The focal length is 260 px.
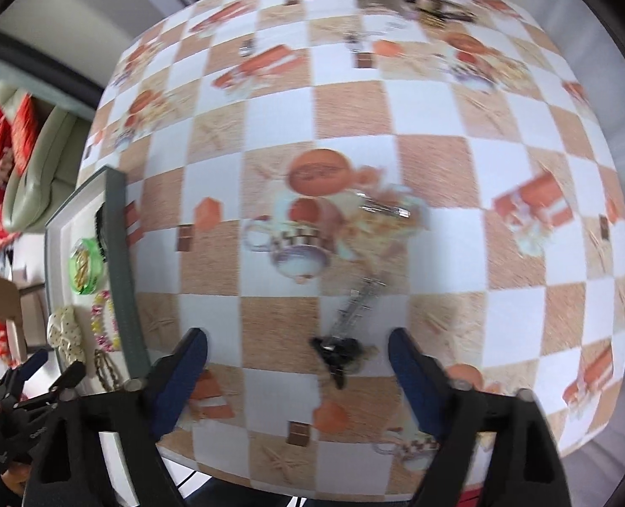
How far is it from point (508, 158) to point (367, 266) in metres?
0.163

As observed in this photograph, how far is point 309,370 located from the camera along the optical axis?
0.610 feet

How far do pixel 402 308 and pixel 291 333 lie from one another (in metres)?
0.086

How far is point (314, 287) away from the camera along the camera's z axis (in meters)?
0.191

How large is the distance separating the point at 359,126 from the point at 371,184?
0.174 ft

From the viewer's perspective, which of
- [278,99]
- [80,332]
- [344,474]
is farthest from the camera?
[80,332]

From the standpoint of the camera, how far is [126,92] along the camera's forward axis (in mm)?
274

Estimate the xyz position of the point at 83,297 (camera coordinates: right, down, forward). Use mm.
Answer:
(-310, 57, 245)

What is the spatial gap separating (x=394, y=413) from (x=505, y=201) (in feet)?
0.627

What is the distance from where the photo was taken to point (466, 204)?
17.3 cm

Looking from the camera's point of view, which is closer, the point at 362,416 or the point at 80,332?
the point at 362,416

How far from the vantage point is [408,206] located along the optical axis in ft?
0.598

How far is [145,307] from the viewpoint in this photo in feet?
0.737

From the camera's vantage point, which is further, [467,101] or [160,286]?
[160,286]

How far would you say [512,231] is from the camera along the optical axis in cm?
16.3

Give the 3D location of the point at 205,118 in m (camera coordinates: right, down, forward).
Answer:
(-0.110, -0.143, 0.229)

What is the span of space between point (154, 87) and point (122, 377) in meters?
0.386

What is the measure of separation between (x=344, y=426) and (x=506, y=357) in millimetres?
145

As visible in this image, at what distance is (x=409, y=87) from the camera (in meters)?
0.188

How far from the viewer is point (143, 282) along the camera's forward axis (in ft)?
0.746

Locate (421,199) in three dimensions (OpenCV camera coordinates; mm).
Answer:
(82, -41, 181)

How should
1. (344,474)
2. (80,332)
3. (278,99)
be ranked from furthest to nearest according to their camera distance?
1. (80,332)
2. (278,99)
3. (344,474)
